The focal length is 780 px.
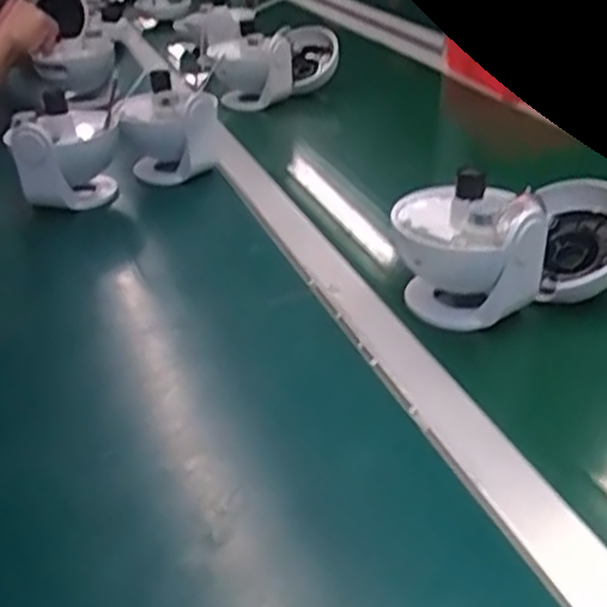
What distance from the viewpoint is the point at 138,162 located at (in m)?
0.878

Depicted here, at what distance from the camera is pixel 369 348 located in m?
0.583

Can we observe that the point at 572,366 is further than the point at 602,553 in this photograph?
Yes

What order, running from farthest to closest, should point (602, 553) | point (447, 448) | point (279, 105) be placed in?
1. point (279, 105)
2. point (447, 448)
3. point (602, 553)

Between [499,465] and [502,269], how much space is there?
0.500 ft

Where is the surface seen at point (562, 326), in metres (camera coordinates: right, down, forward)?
(0.211, 0.019, 0.627)

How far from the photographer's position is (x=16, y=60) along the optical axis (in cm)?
100.2

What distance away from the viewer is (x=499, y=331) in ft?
2.015

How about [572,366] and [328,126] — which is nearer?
[572,366]

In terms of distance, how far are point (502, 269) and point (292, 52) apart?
2.139ft

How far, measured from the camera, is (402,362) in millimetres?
567

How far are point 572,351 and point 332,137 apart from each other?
0.664 meters

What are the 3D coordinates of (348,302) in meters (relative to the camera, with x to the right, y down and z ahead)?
(0.038, -0.001, 0.636)

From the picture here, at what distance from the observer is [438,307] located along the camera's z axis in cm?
63.0

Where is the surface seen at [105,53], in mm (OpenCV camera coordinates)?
(-273, -345, 1091)

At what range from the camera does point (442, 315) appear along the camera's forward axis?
621 millimetres

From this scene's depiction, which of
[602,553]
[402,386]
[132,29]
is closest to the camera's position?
[602,553]

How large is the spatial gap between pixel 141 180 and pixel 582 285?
0.505 meters

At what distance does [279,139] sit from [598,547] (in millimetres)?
824

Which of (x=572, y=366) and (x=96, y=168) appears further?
(x=96, y=168)

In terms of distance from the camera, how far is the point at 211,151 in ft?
2.893

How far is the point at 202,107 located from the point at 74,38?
0.358 metres

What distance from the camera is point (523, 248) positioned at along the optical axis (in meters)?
0.569
